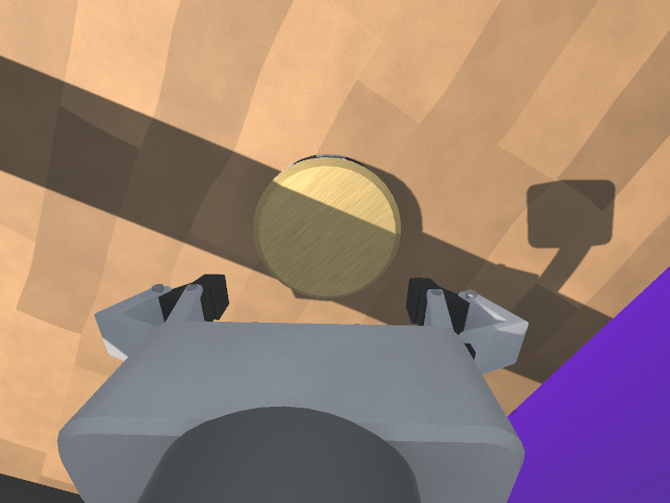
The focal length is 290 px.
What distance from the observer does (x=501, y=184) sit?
0.623 ft

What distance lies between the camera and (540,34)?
6.27 inches

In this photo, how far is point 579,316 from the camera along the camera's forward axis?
0.231 metres

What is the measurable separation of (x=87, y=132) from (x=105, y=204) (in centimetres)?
4.4

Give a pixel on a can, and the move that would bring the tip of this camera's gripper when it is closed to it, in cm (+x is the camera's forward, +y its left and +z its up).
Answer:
(327, 226), offset (1.4, -0.5, 3.4)

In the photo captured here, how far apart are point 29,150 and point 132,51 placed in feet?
0.295

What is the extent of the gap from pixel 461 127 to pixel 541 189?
7.1cm

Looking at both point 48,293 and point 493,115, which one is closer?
point 493,115

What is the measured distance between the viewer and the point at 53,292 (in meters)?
0.212

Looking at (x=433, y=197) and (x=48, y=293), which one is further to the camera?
(x=48, y=293)

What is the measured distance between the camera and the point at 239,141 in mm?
176

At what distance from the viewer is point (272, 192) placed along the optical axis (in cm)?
15.3

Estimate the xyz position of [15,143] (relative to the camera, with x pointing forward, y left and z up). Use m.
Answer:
(0.174, 0.192, 0.065)

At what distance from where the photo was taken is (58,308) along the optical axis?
0.217 metres

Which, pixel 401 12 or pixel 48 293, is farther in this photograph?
pixel 48 293

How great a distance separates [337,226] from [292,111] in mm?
74

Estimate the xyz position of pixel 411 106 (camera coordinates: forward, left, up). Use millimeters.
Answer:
(171, -45, 86)

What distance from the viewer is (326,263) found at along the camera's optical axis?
6.68 inches
